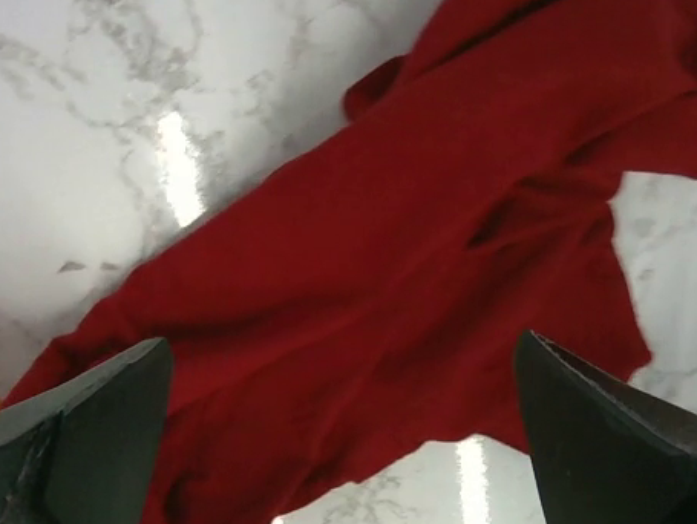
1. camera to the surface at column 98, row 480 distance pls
0.105 meters
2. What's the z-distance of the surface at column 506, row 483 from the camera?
0.403 meters
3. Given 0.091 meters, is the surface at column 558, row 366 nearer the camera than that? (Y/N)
N
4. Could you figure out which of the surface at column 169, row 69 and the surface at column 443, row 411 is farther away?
The surface at column 443, row 411
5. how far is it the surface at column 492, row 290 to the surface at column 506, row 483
0.155 meters
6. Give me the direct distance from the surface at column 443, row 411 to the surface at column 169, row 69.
0.237 meters
